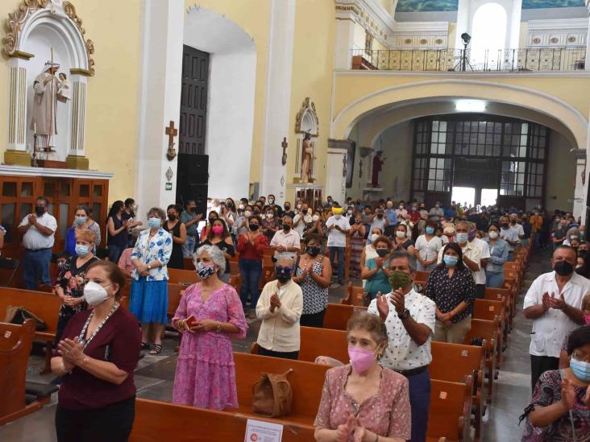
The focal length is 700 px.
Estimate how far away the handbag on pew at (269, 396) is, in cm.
500.8
